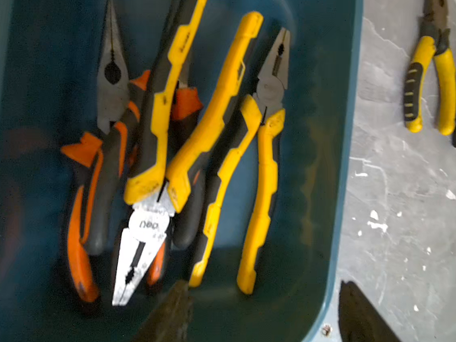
* **the storage box at column 349, row 119 left-right relation to gripper:** right
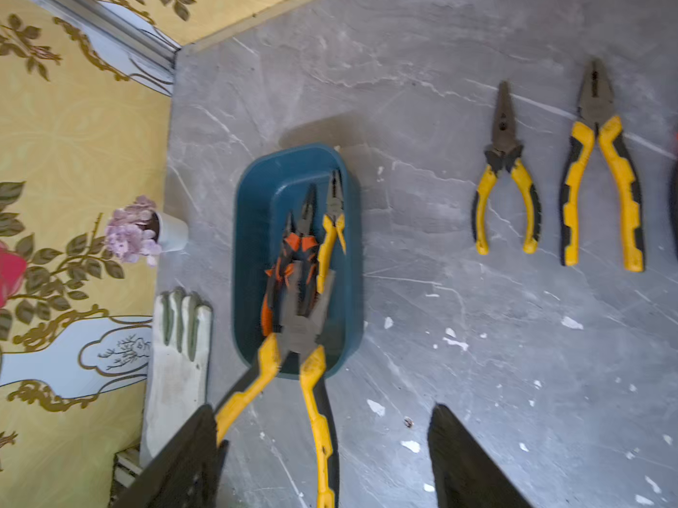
* **the box at column 253, row 227 left-right relation to gripper:** left
